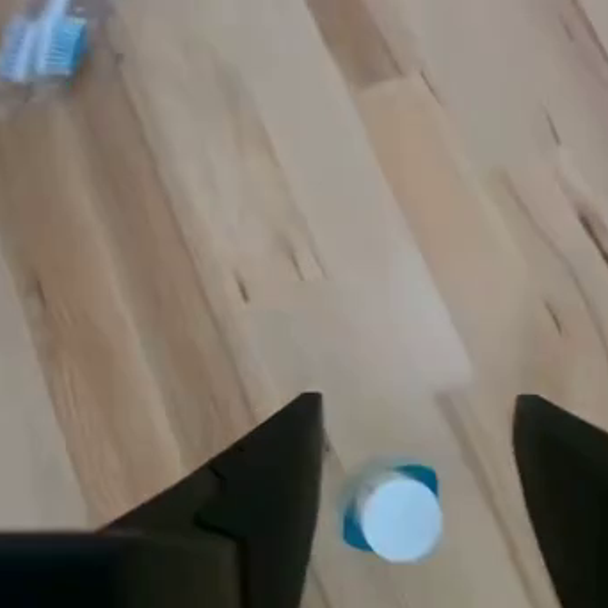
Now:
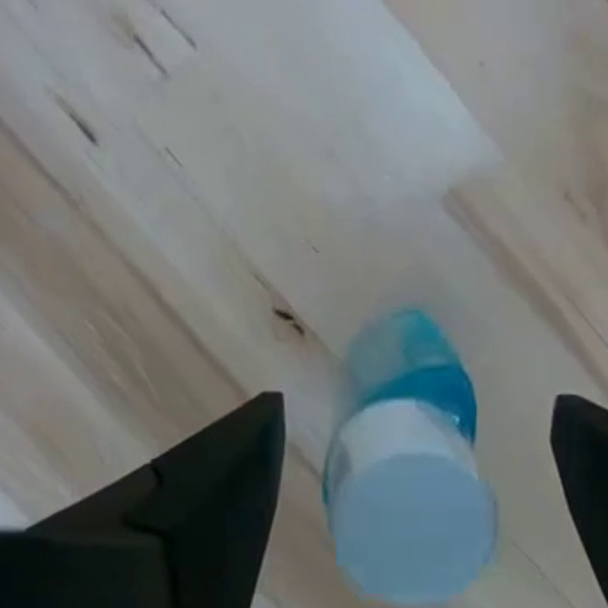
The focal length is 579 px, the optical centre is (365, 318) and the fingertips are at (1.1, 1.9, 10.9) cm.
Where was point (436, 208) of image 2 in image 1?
[430, 401]
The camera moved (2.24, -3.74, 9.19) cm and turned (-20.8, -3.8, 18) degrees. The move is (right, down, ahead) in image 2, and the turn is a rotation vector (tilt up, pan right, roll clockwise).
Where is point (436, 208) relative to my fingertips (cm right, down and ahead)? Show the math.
Same point in image 1: (430, 401)
Lens distortion: small
With the camera's turn undone = (430, 401) rotated by (20.8, 3.8, -18) degrees = (460, 160)
Disparity in y = 160 - 208 = -48 px
Pixels from centre = 160 - 318 = -158 px
Depth = (focal length * move down - pixels from centre * move ahead) / disparity = (579 * (-3.74) - (-158) * 9.19) / (-48) = (-2165.46 - (-1452.02)) / (-48) = -713.44 / (-48) = 14.9 cm
Right of the camera = (x - centre x) * depth / focal length = (436 - 365) * 14.9 / 579 = 1.8 cm
Down from the camera = (y - centre y) * depth / focal length = (208 - 318) * 14.9 / 579 = -2.8 cm
Offset = (right, down, depth) - fingertips = (1.8, -2.8, 14.9) - (1.1, 1.9, 10.9) = (0.7, -4.7, 4.0) cm
Would closing now pinch that exact spot? no
